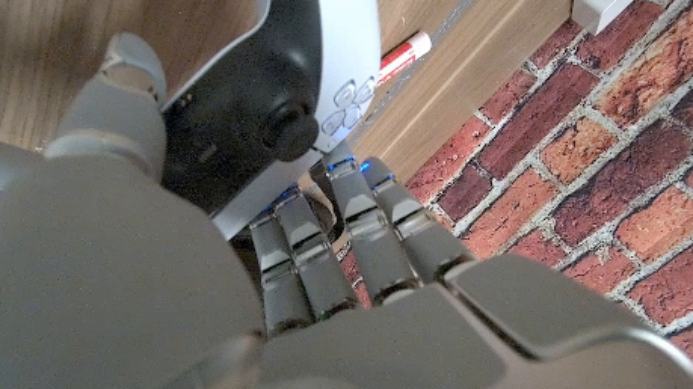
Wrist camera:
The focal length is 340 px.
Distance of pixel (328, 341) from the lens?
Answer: around 6.4 centimeters
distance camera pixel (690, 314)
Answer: around 46.9 centimeters
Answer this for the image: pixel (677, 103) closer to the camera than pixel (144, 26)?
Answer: no
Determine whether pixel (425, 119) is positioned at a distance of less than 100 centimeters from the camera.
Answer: yes
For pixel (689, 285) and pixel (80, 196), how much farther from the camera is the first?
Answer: around 41.7 centimeters
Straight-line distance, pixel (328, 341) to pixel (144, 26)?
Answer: around 19.1 centimeters
